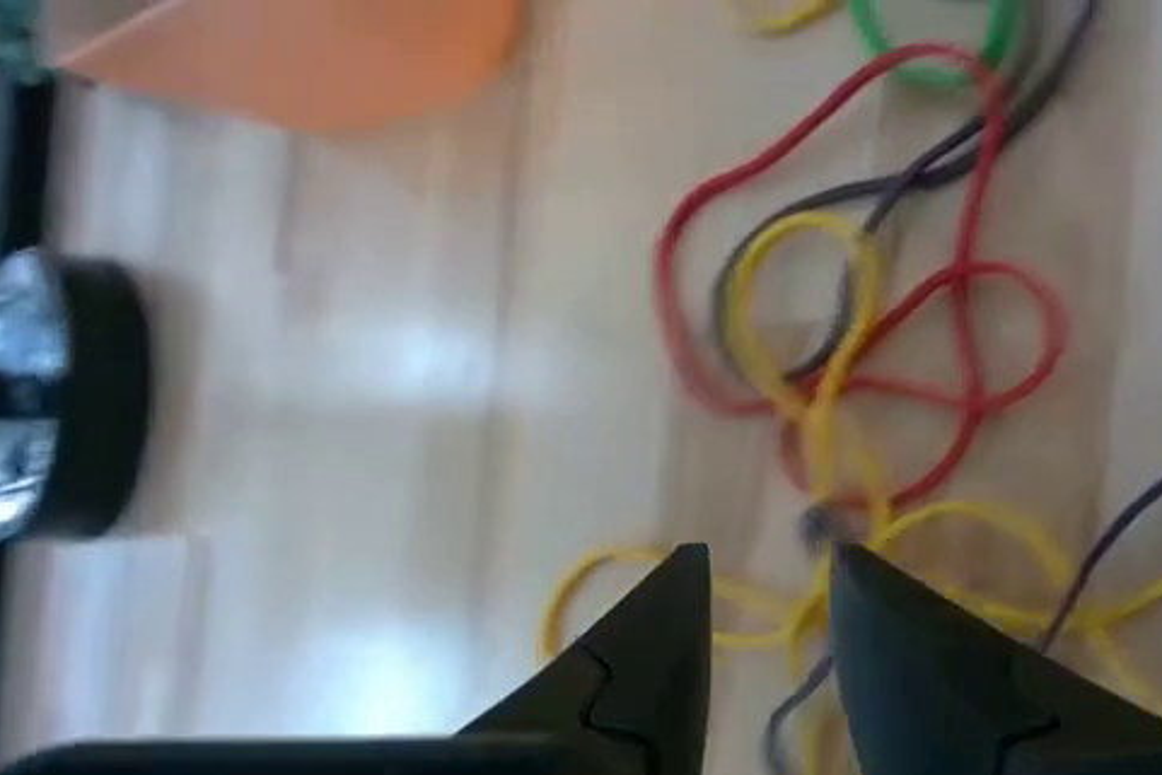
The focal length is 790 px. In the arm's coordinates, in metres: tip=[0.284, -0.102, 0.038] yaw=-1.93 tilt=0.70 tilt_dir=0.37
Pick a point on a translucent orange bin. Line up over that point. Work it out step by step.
Translucent orange bin: pixel (310, 63)
Where the gripper would land: (863, 573)
Offset right in the picture ~ -0.125 m
Offset up in the picture ~ 0.126 m
Picture right, in the arm's axes = (cos(yaw), sin(yaw)) = (cos(-1.93), sin(-1.93)) = (-0.352, -0.936)
Picture up, in the arm's axes = (-sin(yaw), cos(yaw)) = (0.936, -0.352)
Move = offset right * picture right + offset up * picture up = -0.125 * (-0.352, -0.936) + 0.126 * (0.936, -0.352) = (0.162, 0.073) m
New position = tip + move = (0.284, -0.102) + (0.162, 0.073) = (0.446, -0.029) m
Distance to move = sqrt(0.162**2 + 0.073**2) = 0.178 m
Lined up before the move (within 0.02 m)? 0.178 >= 0.02, so no
